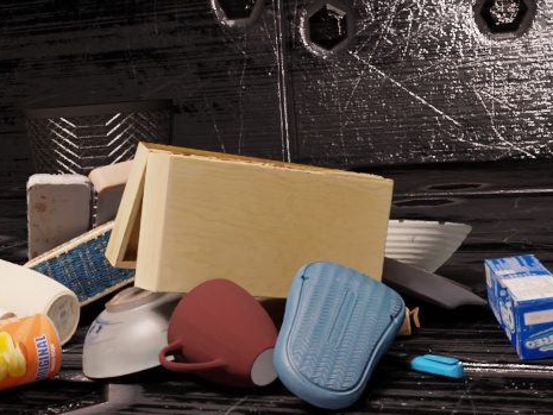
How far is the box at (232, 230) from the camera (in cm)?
104.7
